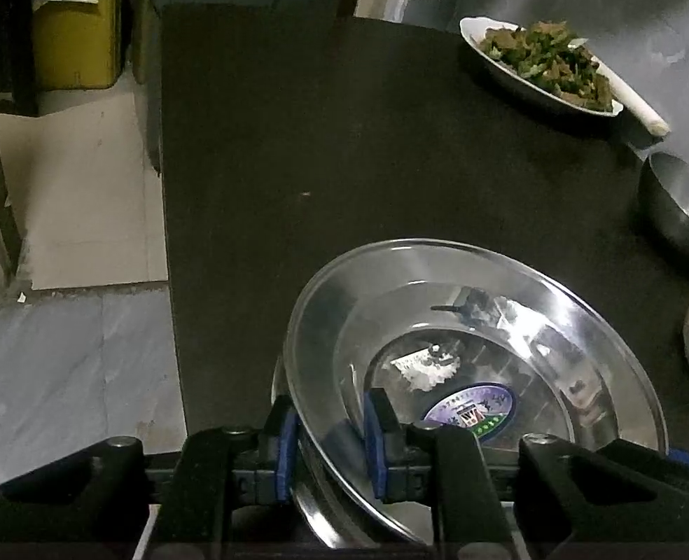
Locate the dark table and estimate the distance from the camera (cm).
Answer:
[361, 134], 37.2 cm

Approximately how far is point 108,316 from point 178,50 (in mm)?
809

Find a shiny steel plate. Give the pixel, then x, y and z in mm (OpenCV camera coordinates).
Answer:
(473, 351), at (54, 30, 214)

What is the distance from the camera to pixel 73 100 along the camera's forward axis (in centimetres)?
149.3

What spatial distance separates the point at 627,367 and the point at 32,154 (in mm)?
1550

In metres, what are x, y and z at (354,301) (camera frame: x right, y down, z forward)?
(0.004, 0.008, 0.207)

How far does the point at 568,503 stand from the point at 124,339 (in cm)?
108.8

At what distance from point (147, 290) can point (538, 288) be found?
105.0 cm

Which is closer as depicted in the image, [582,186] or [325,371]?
[325,371]

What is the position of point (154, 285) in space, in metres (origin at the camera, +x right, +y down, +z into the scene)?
(-0.430, 0.014, 1.134)

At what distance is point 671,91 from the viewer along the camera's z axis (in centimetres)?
45.1

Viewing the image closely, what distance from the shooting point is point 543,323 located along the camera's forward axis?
22.3 cm

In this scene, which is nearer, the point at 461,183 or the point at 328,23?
the point at 461,183

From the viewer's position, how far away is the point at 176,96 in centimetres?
34.9

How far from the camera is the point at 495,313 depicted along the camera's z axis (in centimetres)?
22.3

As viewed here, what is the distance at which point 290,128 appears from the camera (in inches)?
13.95

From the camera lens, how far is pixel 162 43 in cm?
39.8

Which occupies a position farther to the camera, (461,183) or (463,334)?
(461,183)

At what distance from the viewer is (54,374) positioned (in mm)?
931
